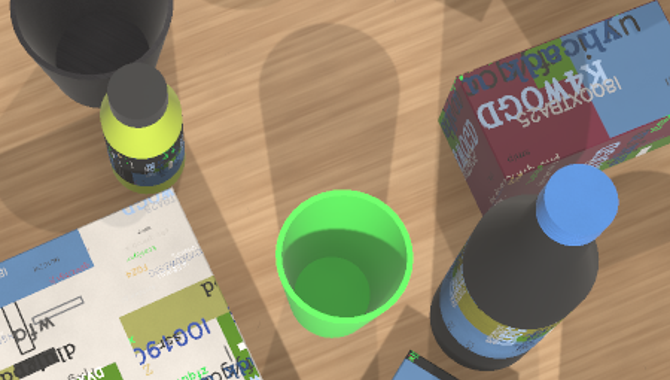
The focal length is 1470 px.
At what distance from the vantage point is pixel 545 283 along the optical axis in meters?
0.65

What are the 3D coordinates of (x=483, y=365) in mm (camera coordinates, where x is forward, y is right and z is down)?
(794, 80, 94)

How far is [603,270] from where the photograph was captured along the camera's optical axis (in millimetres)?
830

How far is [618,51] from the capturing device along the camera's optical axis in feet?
2.59

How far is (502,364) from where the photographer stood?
31.15 inches

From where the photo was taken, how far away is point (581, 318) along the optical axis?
82.1cm

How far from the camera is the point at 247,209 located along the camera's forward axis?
825 millimetres

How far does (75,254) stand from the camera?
0.75 m

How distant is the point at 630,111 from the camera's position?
0.78 meters

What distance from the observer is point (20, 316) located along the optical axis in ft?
2.43
